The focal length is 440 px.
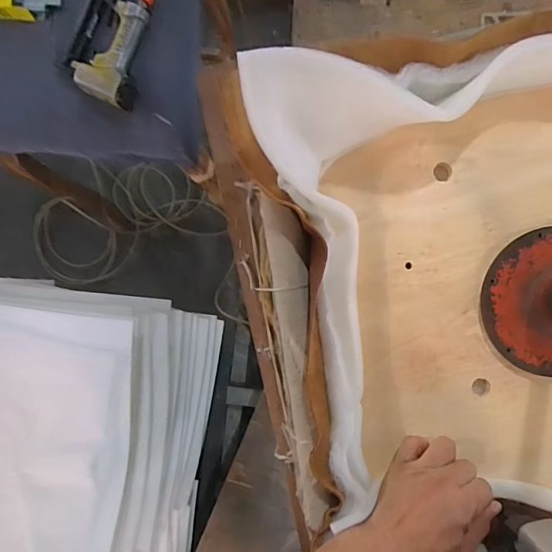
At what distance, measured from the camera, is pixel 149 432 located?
3.492ft

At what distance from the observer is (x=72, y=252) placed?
163.7 centimetres

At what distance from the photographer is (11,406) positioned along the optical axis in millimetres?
940

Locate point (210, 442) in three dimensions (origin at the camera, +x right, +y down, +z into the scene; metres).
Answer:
(-0.209, 0.546, 1.424)

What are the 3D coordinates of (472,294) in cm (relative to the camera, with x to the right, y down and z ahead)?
(19.9, 1.9, 42.6)

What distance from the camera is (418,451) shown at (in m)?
0.393

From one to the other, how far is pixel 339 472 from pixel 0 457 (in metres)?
0.826

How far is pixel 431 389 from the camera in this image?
425mm

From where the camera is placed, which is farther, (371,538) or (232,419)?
(232,419)

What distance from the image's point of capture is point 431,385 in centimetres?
42.5

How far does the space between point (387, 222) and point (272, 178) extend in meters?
0.120

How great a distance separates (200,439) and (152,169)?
91.1 centimetres

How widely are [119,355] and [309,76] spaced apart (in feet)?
2.341

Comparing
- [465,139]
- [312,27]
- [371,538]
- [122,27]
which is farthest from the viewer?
[312,27]

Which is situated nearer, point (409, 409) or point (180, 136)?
point (409, 409)

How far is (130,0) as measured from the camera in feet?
2.974

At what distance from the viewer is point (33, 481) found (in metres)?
0.891

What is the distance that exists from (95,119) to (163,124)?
0.381 ft

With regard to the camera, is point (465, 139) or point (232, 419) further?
point (232, 419)

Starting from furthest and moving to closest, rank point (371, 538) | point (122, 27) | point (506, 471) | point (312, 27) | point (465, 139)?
point (312, 27) > point (122, 27) > point (465, 139) > point (506, 471) > point (371, 538)

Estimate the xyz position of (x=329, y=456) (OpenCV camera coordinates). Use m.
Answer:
(0.051, 0.171, 0.397)

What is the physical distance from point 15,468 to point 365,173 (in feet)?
2.926

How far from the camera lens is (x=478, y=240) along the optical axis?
0.433 meters
